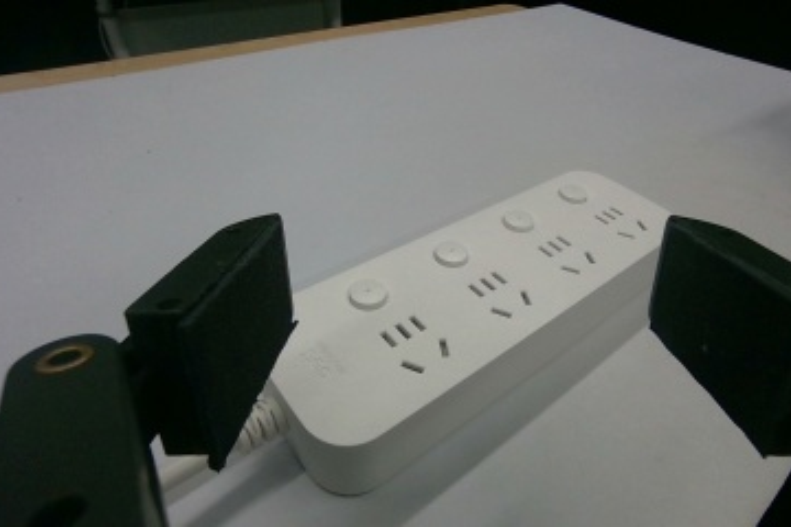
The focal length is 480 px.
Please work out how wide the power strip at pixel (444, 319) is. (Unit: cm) around 7.3 cm
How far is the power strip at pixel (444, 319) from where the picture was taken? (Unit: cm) around 17.7 cm
